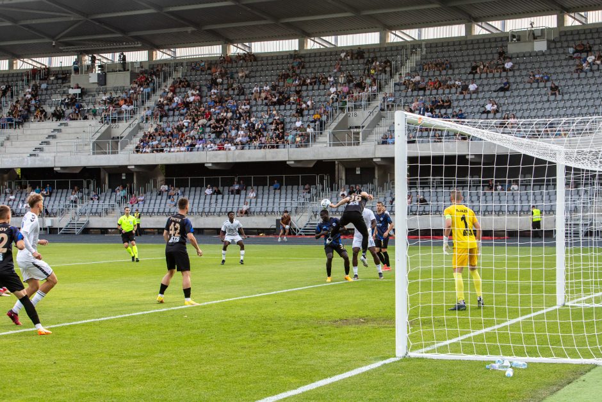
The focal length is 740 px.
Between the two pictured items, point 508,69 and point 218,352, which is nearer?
point 218,352

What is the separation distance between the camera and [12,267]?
10.7 m

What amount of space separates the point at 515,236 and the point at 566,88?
9497 mm

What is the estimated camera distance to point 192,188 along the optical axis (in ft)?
170

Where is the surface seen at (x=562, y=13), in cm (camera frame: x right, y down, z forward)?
(1659, -1186, 4722)

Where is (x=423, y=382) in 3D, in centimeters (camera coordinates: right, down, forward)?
(121, 178, 732)

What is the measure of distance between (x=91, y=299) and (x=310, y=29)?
4163cm

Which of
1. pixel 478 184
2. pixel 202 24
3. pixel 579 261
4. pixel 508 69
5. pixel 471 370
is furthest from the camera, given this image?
pixel 202 24

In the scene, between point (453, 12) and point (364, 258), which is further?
point (453, 12)

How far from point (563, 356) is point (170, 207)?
42216 millimetres

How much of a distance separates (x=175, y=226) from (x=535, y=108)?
32481mm

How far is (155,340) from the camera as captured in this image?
32.8ft

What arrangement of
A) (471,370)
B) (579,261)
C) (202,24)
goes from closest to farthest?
(471,370), (579,261), (202,24)

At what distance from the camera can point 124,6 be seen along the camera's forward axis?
50.0 metres

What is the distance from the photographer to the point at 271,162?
50125 mm

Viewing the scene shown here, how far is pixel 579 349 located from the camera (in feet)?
29.7

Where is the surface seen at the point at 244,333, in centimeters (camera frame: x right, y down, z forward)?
(-80, 188, 1054)

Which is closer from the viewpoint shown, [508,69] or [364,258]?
[364,258]

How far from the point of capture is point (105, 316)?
1248 centimetres

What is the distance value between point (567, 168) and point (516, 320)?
27.3 feet

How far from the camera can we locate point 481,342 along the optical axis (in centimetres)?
955

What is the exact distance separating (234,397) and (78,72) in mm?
57967

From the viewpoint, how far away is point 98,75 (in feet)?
194
